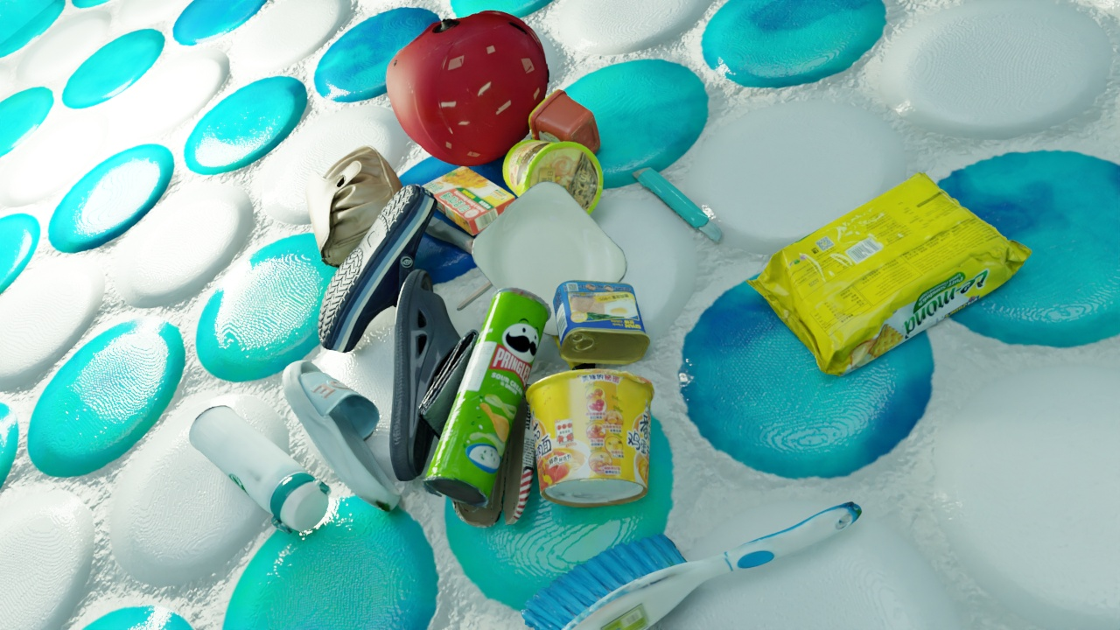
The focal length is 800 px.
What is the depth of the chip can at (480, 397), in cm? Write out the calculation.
Edges: (529, 293), (452, 500)
True span across the line of sight ≈ 23.7 cm
Apparent span = √((529 − 452)² + (500 − 293)²) = 221 px
Distance = focal length × true span ÷ apparent span = 800 × 23.7 ÷ 221 = 85.8 cm
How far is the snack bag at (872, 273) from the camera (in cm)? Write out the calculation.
Edges: (749, 282), (1030, 250)
True span across the line of sight ≈ 30.5 cm
Apparent span = √((1030 − 749)² + (282 − 250)²) = 283 px
Distance = focal length × true span ÷ apparent span = 800 × 30.5 ÷ 283 = 86.2 cm
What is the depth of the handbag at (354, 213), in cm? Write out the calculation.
Edges: (388, 162), (319, 252)
True span across the line of sight ≈ 16.9 cm
Apparent span = √((388 − 319)² + (252 − 162)²) = 113 px
Distance = focal length × true span ÷ apparent span = 800 × 16.9 ÷ 113 = 119.6 cm
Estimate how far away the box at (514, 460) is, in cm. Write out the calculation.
Edges: (530, 412), (458, 517)
True span across the line of sight ≈ 14.0 cm
Apparent span = √((530 − 458)² + (517 − 412)²) = 127 px
Distance = focal length × true span ÷ apparent span = 800 × 14.0 ÷ 127 = 88.2 cm
